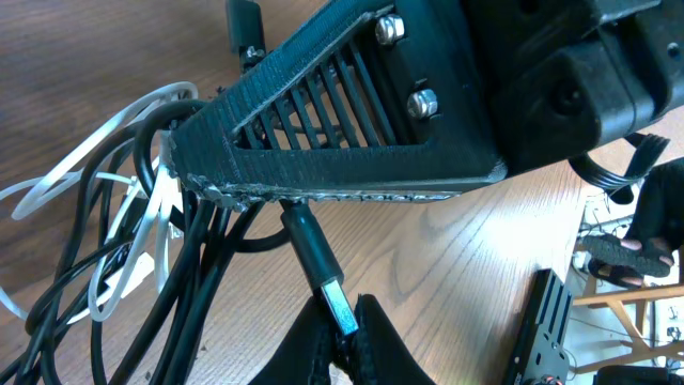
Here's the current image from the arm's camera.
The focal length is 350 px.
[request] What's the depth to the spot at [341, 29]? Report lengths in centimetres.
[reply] 8.8 centimeters.
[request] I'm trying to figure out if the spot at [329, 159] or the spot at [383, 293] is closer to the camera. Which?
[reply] The spot at [329, 159].
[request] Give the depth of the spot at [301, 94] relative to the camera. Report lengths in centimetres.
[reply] 9.3 centimeters.
